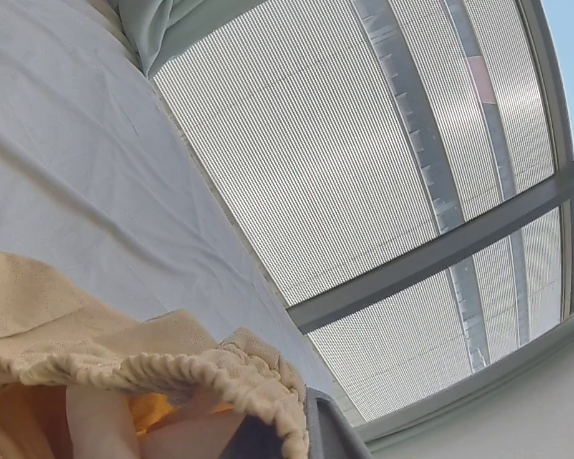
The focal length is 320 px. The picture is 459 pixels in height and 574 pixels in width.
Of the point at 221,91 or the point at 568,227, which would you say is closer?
the point at 221,91

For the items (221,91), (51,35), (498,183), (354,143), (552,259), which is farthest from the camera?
(552,259)

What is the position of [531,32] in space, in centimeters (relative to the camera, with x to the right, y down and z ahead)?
(114.0, -91.3, 113.0)

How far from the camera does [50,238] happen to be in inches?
14.88

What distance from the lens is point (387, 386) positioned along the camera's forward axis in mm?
1765

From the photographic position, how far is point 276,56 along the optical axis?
1.092 metres

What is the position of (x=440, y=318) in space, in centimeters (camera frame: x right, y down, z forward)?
(82.6, 47.9, 161.0)

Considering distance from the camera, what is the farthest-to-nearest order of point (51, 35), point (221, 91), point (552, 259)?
point (552, 259) → point (221, 91) → point (51, 35)

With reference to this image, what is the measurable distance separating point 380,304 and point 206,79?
49.27 inches

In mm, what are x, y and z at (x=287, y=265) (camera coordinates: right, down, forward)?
(1, 167, 1484)

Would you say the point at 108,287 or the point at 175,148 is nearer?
the point at 108,287

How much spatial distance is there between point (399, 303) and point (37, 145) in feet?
5.072

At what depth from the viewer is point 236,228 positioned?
1366mm

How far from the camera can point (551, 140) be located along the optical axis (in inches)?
54.29

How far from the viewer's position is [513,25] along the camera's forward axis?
112.3 centimetres

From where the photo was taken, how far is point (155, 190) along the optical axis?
0.751m

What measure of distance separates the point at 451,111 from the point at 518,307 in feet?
4.226

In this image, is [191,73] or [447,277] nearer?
[191,73]

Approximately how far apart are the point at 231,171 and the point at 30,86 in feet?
2.823

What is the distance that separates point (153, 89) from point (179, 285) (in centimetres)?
74.1

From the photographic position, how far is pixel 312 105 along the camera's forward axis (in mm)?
1188

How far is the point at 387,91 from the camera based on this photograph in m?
1.198

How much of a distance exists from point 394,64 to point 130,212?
3.624 ft
